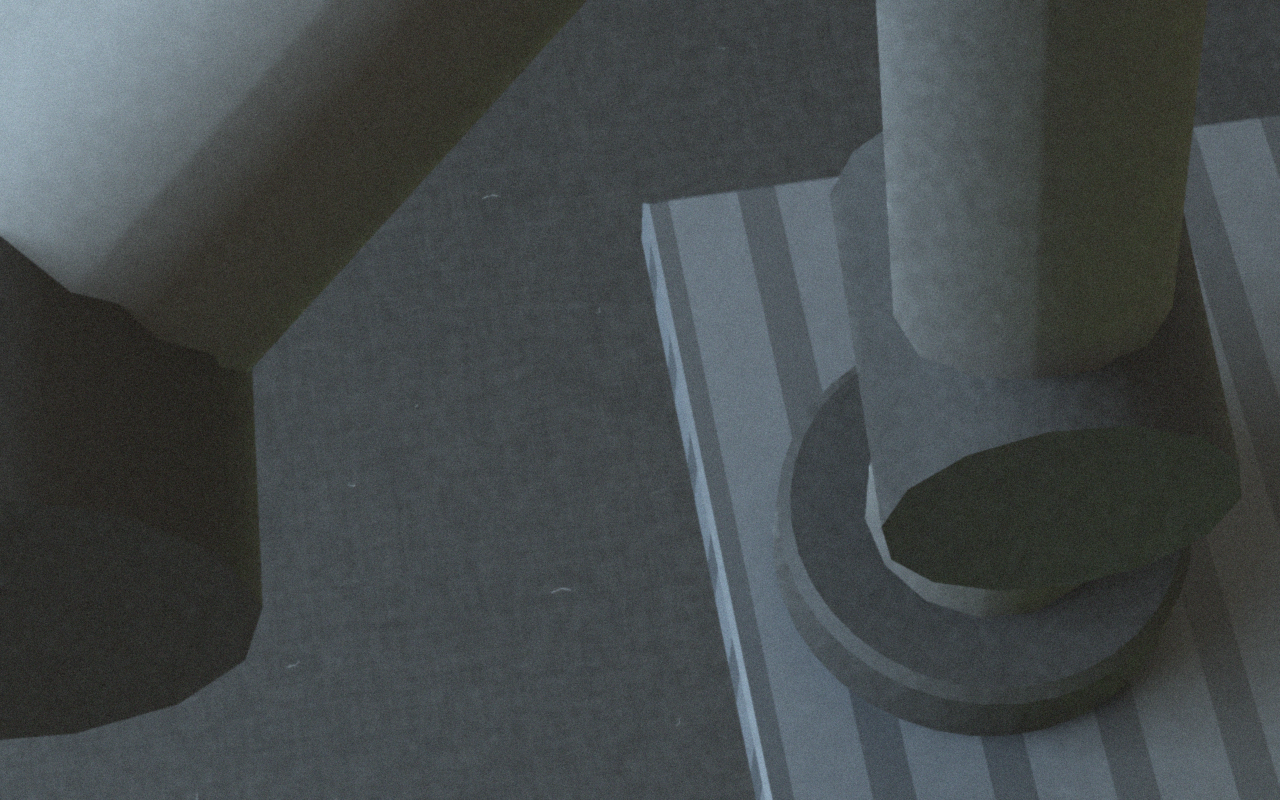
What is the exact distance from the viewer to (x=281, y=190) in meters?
0.514

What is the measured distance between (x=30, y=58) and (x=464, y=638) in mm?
1312

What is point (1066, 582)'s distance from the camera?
0.895m

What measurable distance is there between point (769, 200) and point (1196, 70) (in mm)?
355

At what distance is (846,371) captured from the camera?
1039mm

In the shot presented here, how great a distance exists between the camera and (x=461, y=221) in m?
1.952

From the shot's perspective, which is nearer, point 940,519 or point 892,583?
point 940,519

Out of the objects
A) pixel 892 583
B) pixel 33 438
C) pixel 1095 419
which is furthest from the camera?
pixel 892 583

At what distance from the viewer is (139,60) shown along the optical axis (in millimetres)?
504

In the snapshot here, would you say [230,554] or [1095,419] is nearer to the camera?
[230,554]

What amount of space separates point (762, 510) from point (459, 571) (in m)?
0.835

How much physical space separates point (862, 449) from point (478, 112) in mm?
463

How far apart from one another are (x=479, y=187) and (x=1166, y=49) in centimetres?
129.4

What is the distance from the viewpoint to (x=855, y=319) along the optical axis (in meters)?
0.875

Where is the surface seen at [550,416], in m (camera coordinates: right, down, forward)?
(-0.057, 0.011, 1.883)

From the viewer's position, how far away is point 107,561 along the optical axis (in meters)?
0.512

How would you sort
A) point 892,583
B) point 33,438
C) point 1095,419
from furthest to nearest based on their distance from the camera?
point 892,583 → point 1095,419 → point 33,438

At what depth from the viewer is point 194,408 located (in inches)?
20.60

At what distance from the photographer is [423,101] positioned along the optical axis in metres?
0.518

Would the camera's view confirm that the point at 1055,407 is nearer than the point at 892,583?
Yes

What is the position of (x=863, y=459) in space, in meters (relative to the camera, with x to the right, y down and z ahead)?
(0.074, 0.020, 0.983)

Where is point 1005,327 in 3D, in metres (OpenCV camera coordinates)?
(0.098, -0.019, 0.792)

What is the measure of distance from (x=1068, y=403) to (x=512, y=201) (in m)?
1.175
